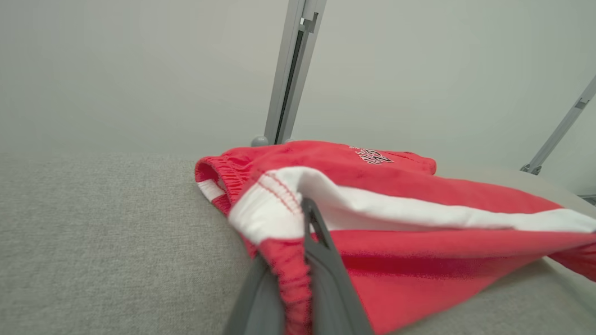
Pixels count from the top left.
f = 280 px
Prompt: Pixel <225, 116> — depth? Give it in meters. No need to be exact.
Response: 0.59 m

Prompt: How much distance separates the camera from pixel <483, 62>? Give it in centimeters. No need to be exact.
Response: 72 cm

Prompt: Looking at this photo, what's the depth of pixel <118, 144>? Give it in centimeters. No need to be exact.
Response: 55 cm

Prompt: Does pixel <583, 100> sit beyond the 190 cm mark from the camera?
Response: nope

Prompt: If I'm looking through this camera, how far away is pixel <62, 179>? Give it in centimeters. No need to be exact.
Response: 21 cm

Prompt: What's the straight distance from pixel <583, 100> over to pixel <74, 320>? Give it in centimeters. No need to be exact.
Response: 136 cm

